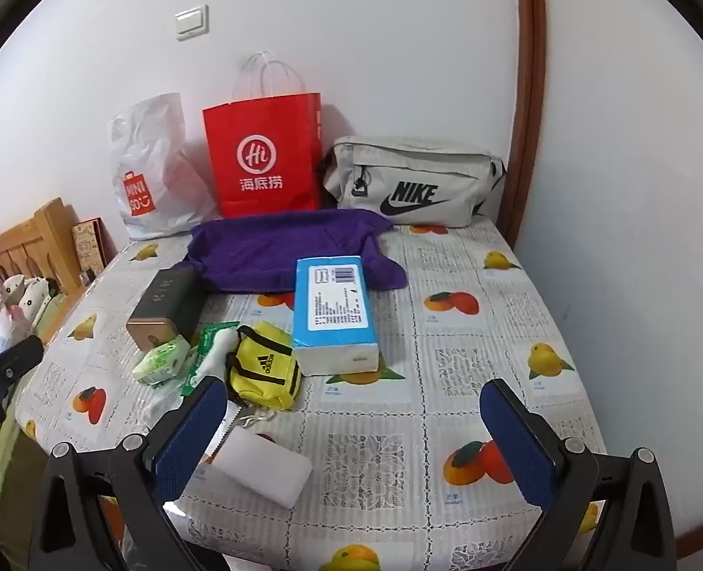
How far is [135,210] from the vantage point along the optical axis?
0.532m

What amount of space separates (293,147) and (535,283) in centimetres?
64.4

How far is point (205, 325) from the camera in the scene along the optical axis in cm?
39.4

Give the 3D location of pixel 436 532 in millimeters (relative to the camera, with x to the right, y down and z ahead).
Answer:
(75, 218, 189)

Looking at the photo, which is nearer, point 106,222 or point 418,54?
point 418,54

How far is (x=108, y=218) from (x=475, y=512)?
1.159 metres

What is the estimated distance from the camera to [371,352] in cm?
31.2

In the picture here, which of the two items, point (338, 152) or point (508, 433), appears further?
point (338, 152)

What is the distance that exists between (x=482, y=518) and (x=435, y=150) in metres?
0.613

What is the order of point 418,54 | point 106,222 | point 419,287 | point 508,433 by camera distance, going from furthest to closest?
point 106,222, point 418,54, point 419,287, point 508,433

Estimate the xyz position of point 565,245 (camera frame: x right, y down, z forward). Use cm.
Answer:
(45.9, -8.9, 52.1)

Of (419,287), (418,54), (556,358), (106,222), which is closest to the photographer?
(556,358)

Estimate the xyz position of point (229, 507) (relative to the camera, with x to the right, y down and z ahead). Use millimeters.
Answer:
(-115, 205, 204)

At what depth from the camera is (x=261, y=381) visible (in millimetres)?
292

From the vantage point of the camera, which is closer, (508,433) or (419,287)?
(508,433)

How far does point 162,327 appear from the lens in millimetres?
316

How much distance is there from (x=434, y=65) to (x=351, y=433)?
730mm

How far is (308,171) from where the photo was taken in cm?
57.4

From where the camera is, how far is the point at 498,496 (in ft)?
0.683

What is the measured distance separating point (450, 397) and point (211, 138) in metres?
0.638

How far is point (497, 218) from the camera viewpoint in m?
0.758

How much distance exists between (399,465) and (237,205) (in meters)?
0.601

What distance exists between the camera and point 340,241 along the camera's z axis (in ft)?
1.805
